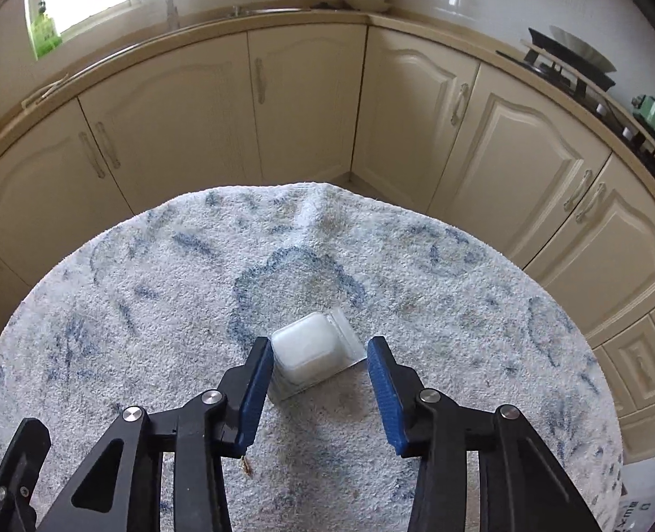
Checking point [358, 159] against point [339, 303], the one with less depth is point [339, 303].
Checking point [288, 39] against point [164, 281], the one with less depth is point [164, 281].
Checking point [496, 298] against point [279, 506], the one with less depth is point [279, 506].
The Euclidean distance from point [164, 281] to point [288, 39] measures seventy-four centimetres.
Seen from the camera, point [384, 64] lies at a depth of seventy-one centimetres.
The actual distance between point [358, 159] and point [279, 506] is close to one hundred sixteen centimetres.
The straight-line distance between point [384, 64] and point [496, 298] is eighty-eight centimetres.
